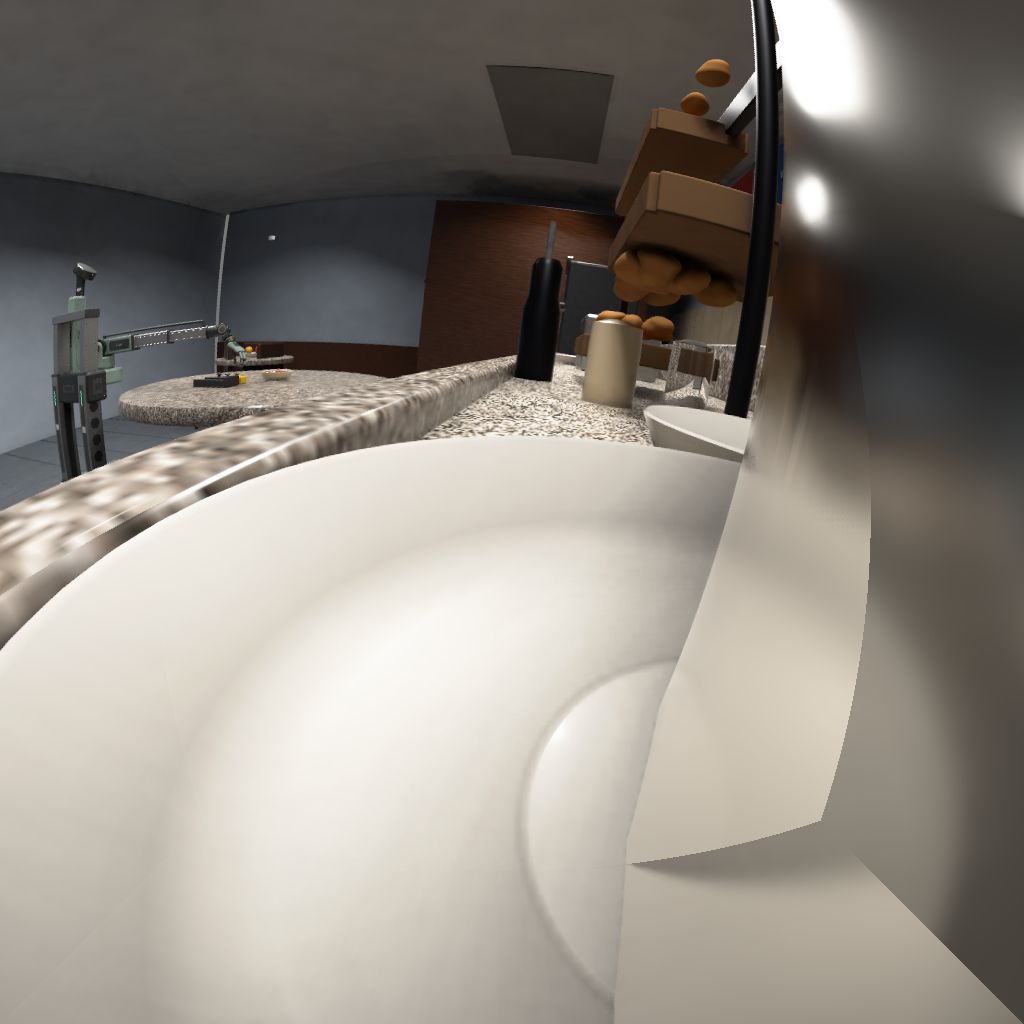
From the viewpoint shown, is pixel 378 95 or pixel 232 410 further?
pixel 378 95

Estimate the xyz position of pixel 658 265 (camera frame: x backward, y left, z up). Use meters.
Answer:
(-0.599, -0.222, 0.373)

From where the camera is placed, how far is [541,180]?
4509mm

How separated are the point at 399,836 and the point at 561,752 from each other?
43 mm

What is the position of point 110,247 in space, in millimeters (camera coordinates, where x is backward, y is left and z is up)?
(-3620, 5298, 3490)

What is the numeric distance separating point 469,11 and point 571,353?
2.725 meters

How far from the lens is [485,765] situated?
0.083 m

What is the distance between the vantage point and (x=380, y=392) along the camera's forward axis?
34.5 cm

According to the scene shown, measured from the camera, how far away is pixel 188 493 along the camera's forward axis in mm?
122

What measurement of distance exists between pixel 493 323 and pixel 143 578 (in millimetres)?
5365

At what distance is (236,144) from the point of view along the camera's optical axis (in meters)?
3.075

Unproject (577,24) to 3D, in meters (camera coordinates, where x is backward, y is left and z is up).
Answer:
(-1.552, -0.384, 2.856)

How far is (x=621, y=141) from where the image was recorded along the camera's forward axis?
3.130 m

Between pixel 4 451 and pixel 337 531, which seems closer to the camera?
pixel 337 531

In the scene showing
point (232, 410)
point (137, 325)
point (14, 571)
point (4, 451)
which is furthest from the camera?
point (137, 325)

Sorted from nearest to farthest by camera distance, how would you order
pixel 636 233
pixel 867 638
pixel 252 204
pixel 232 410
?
pixel 867 638
pixel 636 233
pixel 232 410
pixel 252 204

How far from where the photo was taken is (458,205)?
4.475m

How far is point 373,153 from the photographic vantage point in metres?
3.824

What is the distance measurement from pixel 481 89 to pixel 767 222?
12.002ft

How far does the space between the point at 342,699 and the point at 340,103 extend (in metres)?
4.586

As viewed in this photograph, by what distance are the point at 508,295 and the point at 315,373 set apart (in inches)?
109.98

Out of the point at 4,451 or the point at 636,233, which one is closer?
the point at 636,233

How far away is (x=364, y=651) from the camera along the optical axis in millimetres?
98
